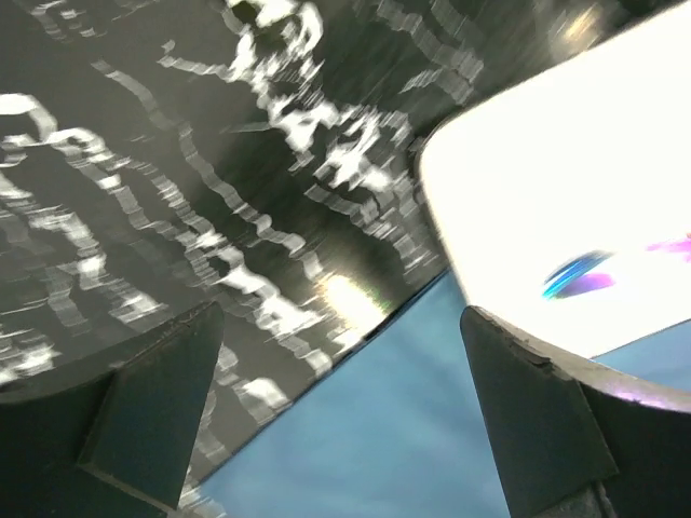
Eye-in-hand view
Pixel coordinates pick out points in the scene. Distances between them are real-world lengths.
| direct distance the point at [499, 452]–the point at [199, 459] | 25.1cm |
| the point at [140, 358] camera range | 9.4cm |
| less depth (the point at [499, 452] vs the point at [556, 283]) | The point at [499, 452] |
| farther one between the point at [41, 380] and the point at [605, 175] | The point at [605, 175] |
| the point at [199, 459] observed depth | 30.0cm |
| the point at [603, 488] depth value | 7.1cm |
